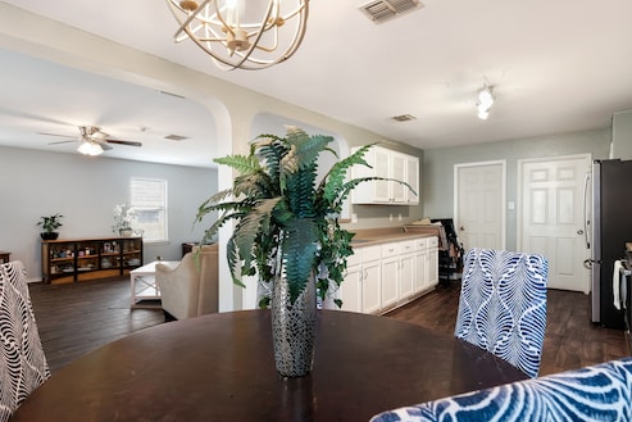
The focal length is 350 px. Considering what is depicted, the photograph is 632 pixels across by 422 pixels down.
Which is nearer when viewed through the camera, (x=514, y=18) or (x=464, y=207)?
(x=514, y=18)

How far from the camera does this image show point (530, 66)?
3.02 m

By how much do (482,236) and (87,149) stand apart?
607 cm

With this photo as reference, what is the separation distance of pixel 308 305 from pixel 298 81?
2577 mm

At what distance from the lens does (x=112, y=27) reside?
6.96 ft

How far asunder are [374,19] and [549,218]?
4.80 metres

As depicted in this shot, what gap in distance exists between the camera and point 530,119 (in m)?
4.72

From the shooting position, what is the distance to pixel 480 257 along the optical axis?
156 centimetres

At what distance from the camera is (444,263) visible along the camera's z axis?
19.6 feet

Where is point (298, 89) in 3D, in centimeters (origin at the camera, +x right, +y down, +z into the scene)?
(-18, -112, 331)

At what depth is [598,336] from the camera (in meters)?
3.48

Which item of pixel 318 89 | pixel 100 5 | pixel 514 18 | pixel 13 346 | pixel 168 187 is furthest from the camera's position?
pixel 168 187

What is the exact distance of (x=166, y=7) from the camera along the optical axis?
1964mm

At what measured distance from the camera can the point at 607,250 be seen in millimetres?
3559

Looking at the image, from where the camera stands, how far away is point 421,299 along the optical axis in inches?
194

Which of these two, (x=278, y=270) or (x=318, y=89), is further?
(x=318, y=89)

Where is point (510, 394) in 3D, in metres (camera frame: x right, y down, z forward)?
(0.17, 0.16, 0.32)

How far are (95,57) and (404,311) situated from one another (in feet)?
12.9

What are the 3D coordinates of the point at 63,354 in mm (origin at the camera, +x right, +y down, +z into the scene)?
(-2127, 1207, 2751)

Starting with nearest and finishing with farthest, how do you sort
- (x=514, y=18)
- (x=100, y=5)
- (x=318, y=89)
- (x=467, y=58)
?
(x=100, y=5) < (x=514, y=18) < (x=467, y=58) < (x=318, y=89)

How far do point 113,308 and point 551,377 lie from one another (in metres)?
4.99

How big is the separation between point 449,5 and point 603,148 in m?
4.58

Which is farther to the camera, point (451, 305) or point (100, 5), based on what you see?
point (451, 305)
